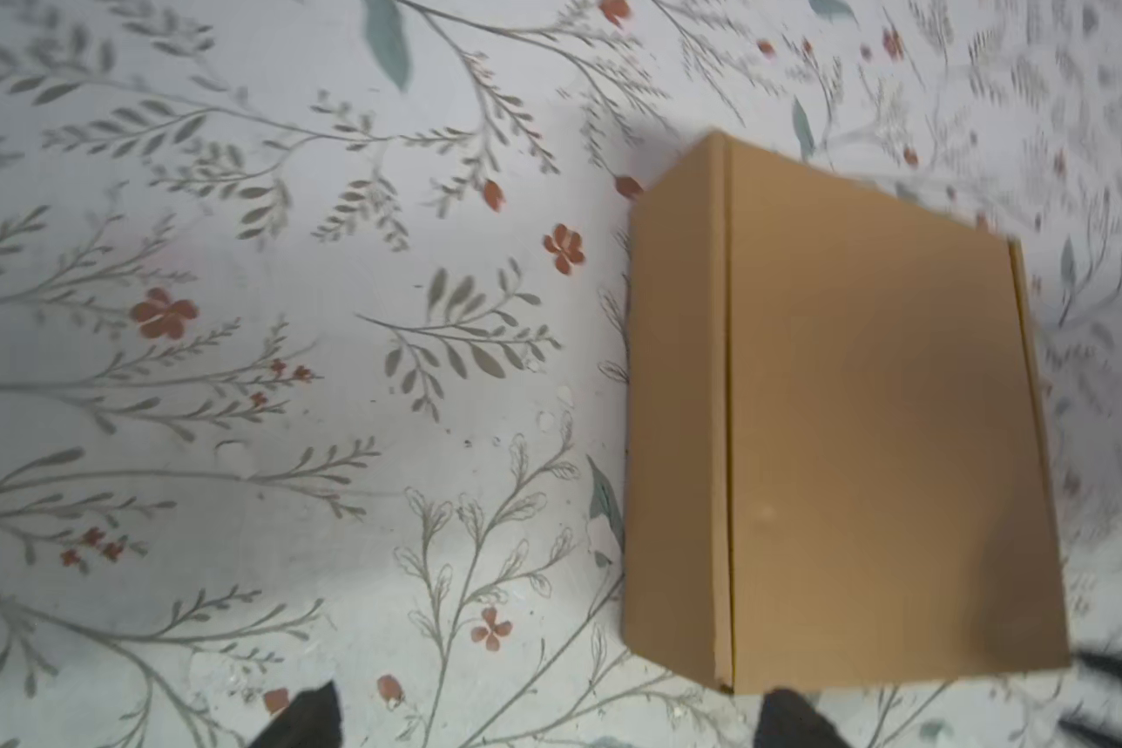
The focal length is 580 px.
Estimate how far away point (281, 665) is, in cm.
15.9
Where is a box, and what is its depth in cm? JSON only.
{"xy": [842, 551], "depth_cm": 17.2}
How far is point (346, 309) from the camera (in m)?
0.180
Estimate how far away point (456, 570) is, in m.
0.180
